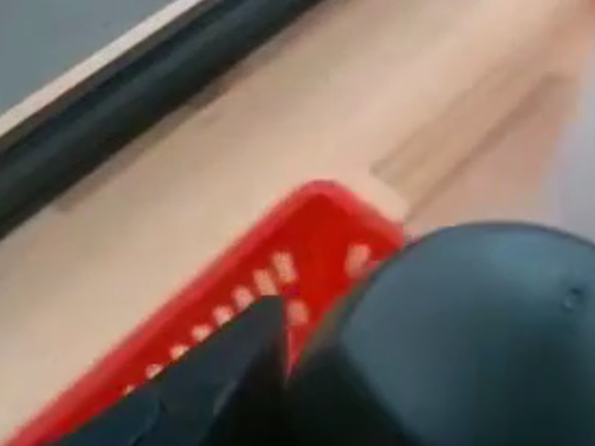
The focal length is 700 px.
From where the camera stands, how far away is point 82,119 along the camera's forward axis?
25.5 cm

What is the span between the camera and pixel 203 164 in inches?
10.03

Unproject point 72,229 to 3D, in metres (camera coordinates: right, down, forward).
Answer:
(-0.075, 0.002, 0.243)

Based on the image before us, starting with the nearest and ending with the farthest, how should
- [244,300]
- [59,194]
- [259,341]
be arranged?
[259,341], [244,300], [59,194]

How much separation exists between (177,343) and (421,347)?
0.353 feet

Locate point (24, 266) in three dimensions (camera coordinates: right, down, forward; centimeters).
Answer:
(-8.7, 1.4, 23.7)

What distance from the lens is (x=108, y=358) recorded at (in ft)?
0.543

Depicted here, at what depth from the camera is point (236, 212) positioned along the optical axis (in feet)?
0.801

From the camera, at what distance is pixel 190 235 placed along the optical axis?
0.240 meters

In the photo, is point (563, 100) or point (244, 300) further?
point (563, 100)

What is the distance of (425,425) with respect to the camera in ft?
0.225

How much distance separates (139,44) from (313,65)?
66 millimetres

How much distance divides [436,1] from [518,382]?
256 mm

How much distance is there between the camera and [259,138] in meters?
0.260

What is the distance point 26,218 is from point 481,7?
19.9cm

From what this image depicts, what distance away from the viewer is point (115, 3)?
1.449 meters

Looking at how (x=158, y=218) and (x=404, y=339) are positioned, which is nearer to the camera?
(x=404, y=339)
